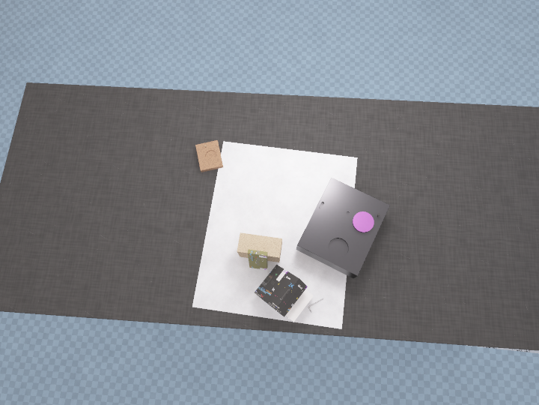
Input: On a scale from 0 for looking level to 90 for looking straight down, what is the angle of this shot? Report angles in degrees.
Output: 74°
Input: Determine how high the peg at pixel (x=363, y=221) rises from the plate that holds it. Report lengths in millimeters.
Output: 7 mm
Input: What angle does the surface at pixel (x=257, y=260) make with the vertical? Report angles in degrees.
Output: 10°
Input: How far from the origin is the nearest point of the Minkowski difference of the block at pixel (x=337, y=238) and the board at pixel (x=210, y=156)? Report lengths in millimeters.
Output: 263 mm
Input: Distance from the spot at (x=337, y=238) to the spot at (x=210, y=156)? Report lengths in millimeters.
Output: 389 mm
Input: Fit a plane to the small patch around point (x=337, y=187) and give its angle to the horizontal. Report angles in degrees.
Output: 0°
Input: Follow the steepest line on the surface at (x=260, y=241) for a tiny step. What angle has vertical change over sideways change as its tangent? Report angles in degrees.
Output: 0°
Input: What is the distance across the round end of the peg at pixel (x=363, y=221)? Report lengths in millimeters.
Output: 49 mm
